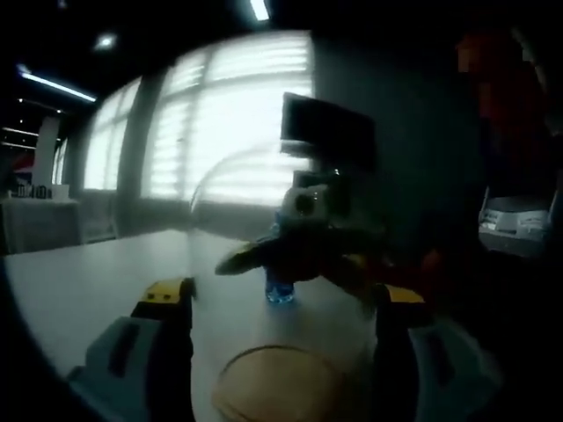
the blue Mizone bottle at pixel <281, 294> z-depth:
387 millimeters
3D distance between the point at <147, 271> and the blue Mizone bottle at pixel <281, 294>:
415 millimeters
the point at <176, 123> distance to camera:
1499 millimeters
the point at <322, 95> to the point at <169, 176> dist:
1531 millimeters
the point at <238, 112>/the point at <297, 307> closer to camera:
the point at <297, 307>
nearer of the point at <431, 150> and the point at <169, 176>:
the point at <431, 150>
the point at <322, 95> z-depth:
1256 millimeters
